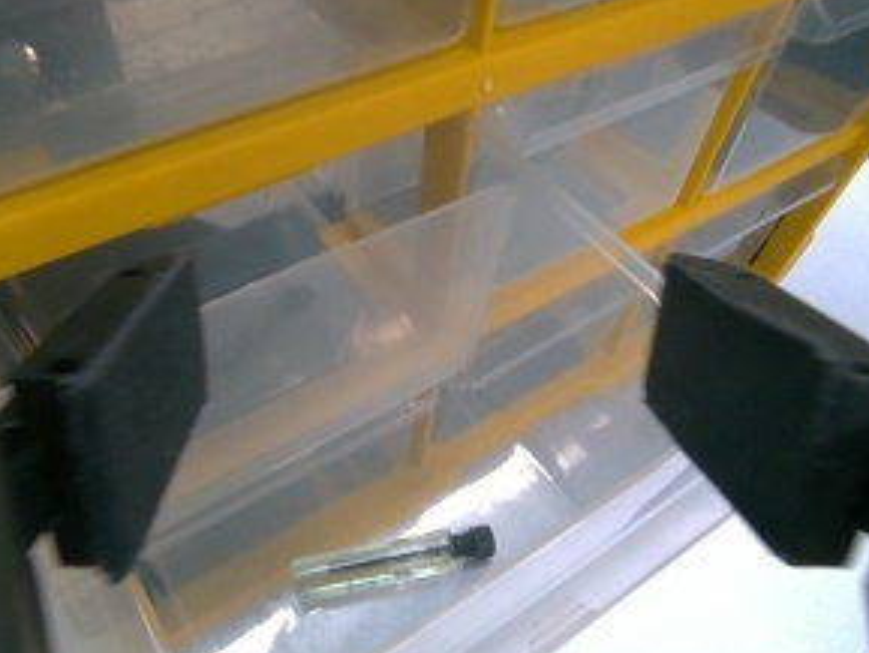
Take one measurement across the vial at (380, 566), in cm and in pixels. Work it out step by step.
Real span ≈ 8.7 cm
Edge pixels: (299, 585), (493, 542)
Span in pixels = √((493 - 299)² + (585 - 542)²) = 199 px
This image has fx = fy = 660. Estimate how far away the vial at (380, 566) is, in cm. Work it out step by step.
Distance from the camera = focal length · real span / span in pixels = 660 · 8.7 / 199 = 28.9 cm
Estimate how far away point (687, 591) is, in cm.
28.8
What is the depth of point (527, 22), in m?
0.15
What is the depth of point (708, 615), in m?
0.28
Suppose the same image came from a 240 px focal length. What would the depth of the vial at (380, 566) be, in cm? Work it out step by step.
Distance from the camera = focal length · real span / span in pixels = 240 · 8.7 / 199 = 10.5 cm
